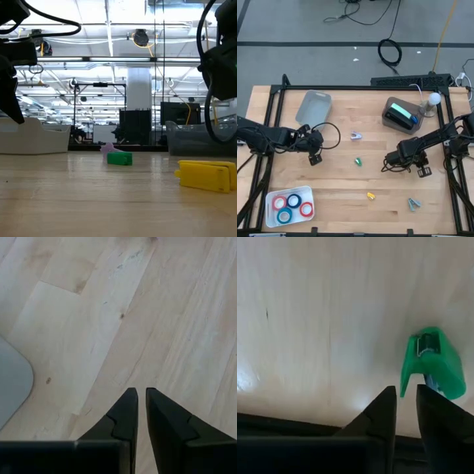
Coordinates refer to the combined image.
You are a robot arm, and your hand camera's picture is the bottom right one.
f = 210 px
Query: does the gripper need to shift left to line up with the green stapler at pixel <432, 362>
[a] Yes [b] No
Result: [b] No
